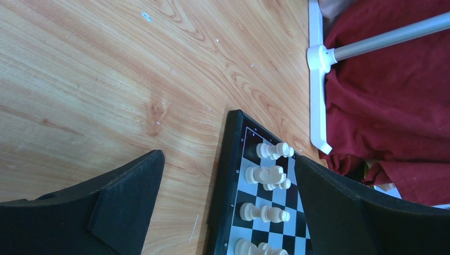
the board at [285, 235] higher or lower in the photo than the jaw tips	lower
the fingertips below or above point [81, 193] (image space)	above
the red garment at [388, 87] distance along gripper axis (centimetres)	25.4
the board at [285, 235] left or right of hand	right
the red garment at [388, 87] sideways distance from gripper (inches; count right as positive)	+11.5
